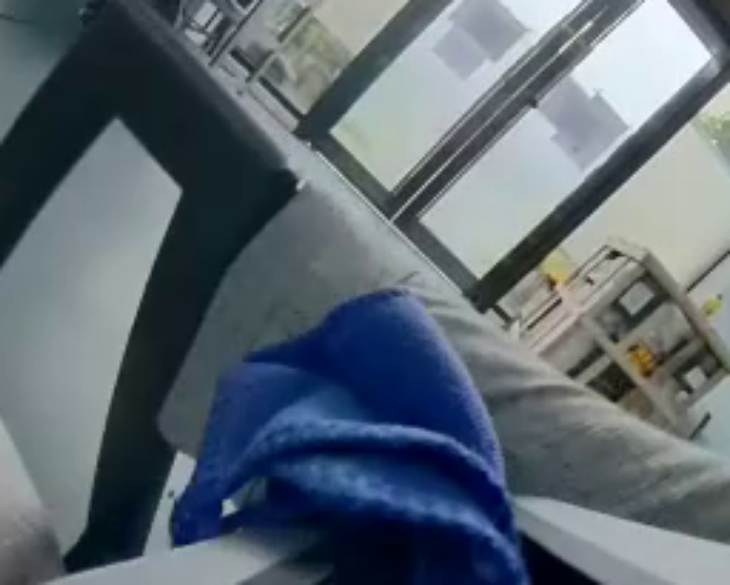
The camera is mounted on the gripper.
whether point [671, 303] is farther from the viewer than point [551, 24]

no

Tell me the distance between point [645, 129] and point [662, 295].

The distance from point [645, 129] to point [662, 295] is 5.4 ft.

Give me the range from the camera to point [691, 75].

From the lens, point [691, 75] is about 6.7 ft away.

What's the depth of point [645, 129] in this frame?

The distance between the camera and point [645, 129] comes out to 7.3 ft.

